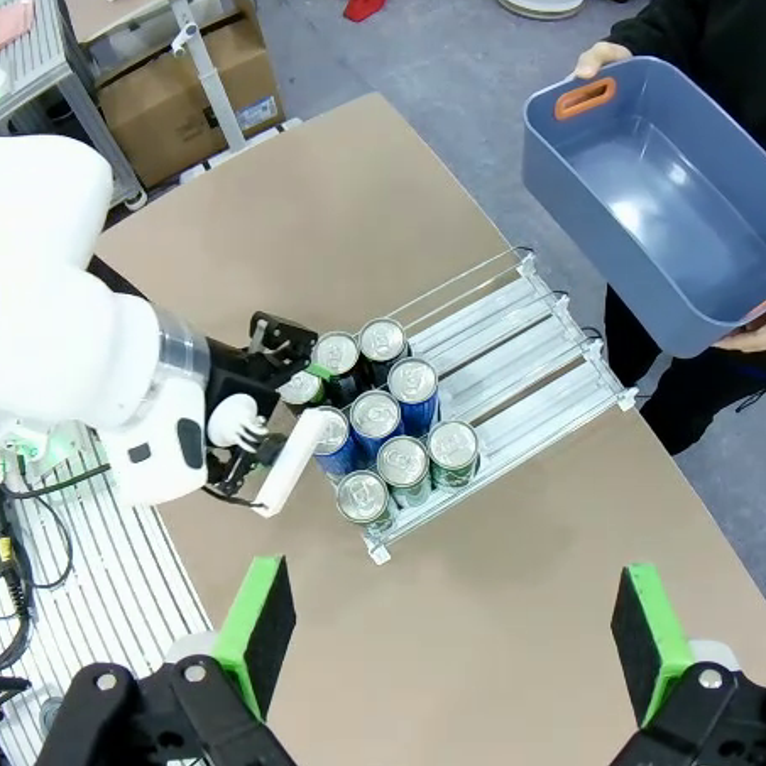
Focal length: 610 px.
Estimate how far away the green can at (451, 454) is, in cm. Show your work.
Physical span ≈ 4.7 cm
Opposite edges: (430, 457), (477, 452)
Span in pixels = sqrt((477 - 430)^2 + (457 - 452)^2) = 47 px
Depth = focal length * physical span / span in pixels = 610 * 4.7 / 47 = 61.0 cm
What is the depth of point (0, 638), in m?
0.77
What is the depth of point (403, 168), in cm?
88.4
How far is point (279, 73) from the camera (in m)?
2.13
